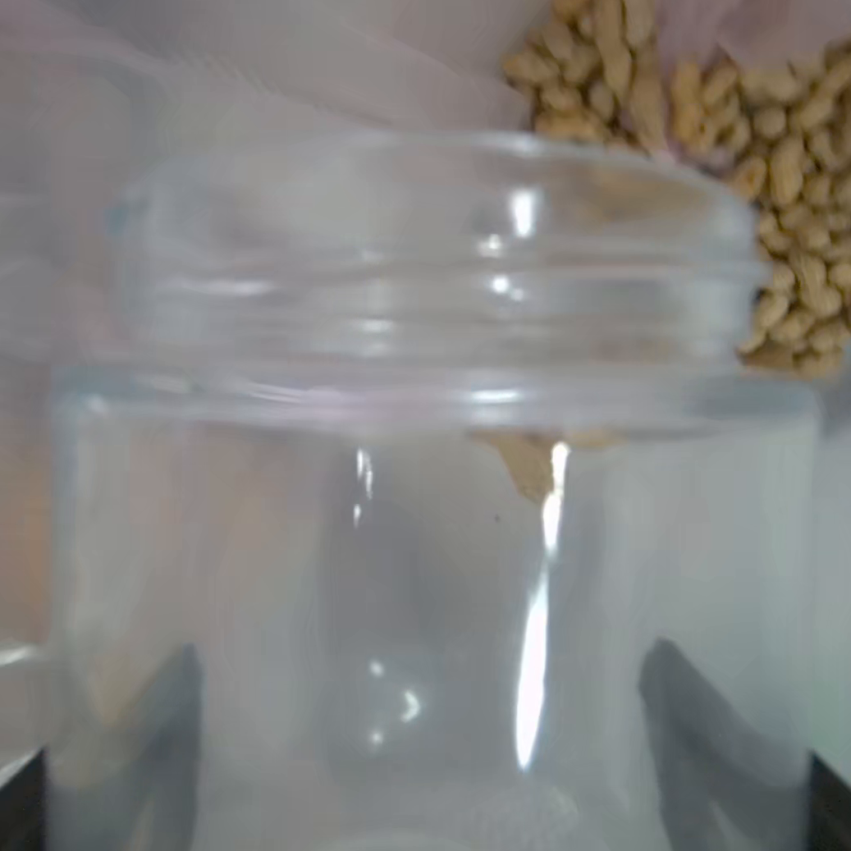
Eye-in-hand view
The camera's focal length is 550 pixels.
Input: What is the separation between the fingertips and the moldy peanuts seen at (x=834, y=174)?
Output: The distance separating the moldy peanuts seen at (x=834, y=174) from the fingertips is 9.7 in.
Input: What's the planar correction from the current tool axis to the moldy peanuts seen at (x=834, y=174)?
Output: To line the gripper up with the moldy peanuts seen at (x=834, y=174) in its own frame, it should move 6.6 in to the right and 2.1 in up.
